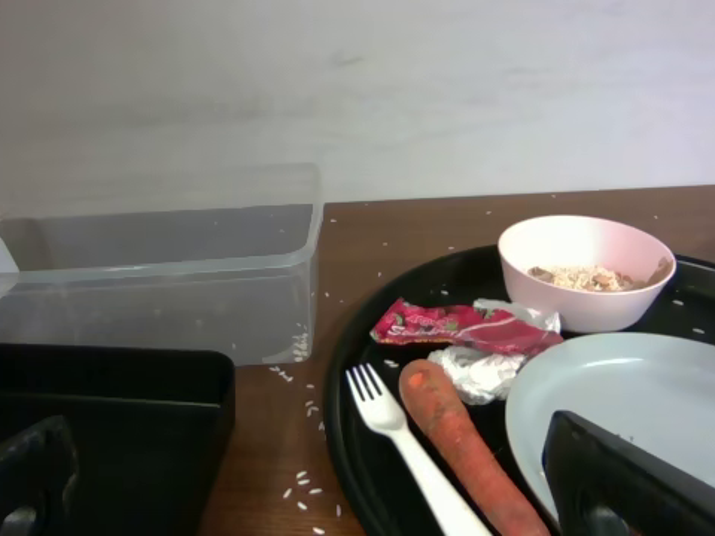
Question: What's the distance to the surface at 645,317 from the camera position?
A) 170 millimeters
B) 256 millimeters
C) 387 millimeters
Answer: C

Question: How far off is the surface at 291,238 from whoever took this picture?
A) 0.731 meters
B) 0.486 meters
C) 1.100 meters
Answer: B

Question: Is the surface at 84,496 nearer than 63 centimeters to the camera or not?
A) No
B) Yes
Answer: B

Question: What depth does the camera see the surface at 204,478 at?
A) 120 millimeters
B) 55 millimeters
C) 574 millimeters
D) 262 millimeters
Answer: D

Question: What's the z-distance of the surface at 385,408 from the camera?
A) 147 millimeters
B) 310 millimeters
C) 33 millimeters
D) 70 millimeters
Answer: B

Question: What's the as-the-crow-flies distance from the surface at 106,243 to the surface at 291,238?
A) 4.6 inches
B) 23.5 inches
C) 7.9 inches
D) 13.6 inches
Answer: C

